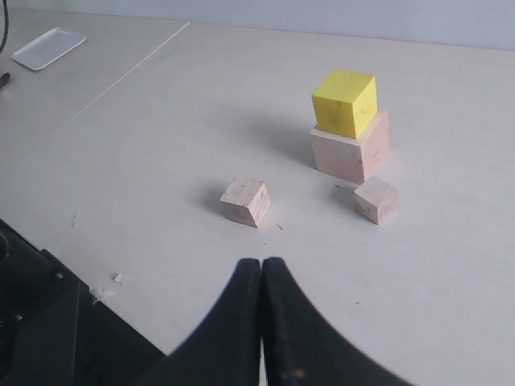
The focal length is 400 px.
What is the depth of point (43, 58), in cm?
125.2
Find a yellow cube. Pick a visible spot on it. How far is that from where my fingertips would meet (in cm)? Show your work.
Where the fingertips would meet: pixel (261, 288), depth ≈ 12.0 cm
Yellow cube: pixel (346, 100), depth ≈ 49.4 cm
Forward = object depth − fingertip depth = 49.4 − 12.0 = 37.4 cm
Right of the fingertips ≈ 11.1 cm
Down from the fingertips ≈ -13.0 cm
Straight-line distance = √(forward² + right² + down²) = √(37.4² + 11.1² + (-13.0)²) = 41.1 cm
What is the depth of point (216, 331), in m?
0.078
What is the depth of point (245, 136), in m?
0.727
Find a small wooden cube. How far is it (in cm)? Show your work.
Position in the image: (245, 201)
Opposite edges: (235, 221), (256, 180)
Apparent size = √((256 − 235)² + (221 − 180)²) = 46 px
Physical size ≈ 6.9 cm
Distance from the camera = focal length × physical size ÷ apparent size = 400 × 6.9 ÷ 46 = 60.0 cm
